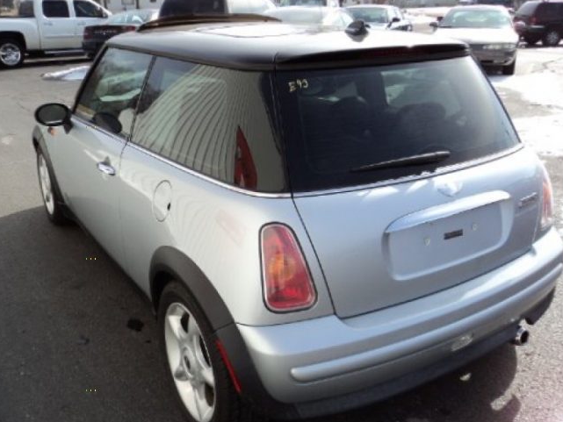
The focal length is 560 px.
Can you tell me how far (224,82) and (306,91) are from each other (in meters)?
0.36

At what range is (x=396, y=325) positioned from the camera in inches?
80.0

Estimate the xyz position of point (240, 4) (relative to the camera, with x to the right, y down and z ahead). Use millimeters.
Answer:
(-963, -4798, 12922)

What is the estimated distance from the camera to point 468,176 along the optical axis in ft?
7.55

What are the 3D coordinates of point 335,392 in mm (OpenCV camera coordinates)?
(189, 645, 1975)

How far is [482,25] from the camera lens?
14.2 m

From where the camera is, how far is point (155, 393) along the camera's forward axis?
269cm

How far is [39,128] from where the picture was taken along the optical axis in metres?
4.62

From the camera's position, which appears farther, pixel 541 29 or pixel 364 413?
pixel 541 29

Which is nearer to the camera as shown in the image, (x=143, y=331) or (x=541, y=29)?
(x=143, y=331)

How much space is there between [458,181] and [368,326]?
715 millimetres

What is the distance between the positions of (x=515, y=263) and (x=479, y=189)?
412 mm

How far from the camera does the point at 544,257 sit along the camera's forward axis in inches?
101

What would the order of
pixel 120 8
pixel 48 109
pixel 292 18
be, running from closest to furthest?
pixel 48 109 < pixel 292 18 < pixel 120 8

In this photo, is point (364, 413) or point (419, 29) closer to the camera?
point (364, 413)

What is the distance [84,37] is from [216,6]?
555 centimetres

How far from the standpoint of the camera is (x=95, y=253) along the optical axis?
4161mm

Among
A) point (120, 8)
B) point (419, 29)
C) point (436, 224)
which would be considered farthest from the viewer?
point (120, 8)

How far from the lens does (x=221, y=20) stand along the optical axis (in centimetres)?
404

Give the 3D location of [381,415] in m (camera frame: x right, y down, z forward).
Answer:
(0.46, 0.94, 2.56)

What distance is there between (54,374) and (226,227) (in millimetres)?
1464

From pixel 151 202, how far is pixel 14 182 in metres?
4.12

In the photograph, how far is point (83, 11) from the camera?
58.4 feet
